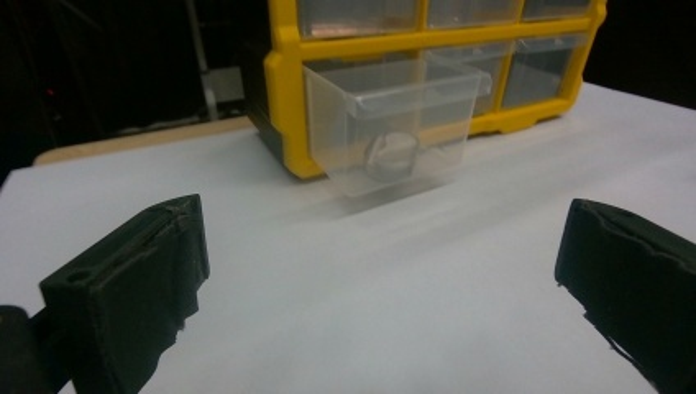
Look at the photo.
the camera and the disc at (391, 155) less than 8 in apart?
no
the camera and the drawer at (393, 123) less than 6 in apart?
no
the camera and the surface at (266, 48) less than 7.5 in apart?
no
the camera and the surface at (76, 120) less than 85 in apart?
yes
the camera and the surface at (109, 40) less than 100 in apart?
yes
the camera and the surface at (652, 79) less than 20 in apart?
no
